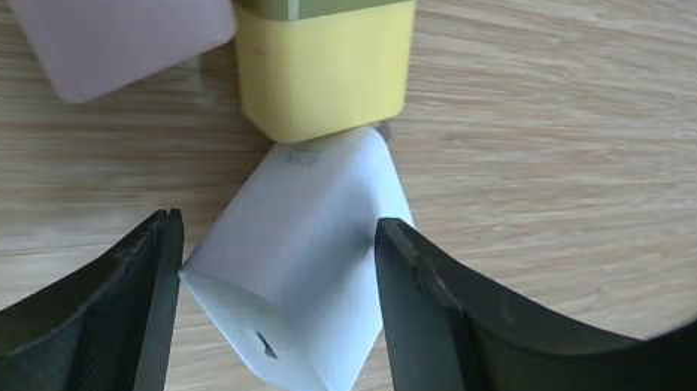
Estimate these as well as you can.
Would the gripper fingertips be able to reach the white block located at (281, 273) by moving at most 1.4 in in a straight line?
Yes.
Does the gripper lie to the right of the yellow plug in the frame?
No.
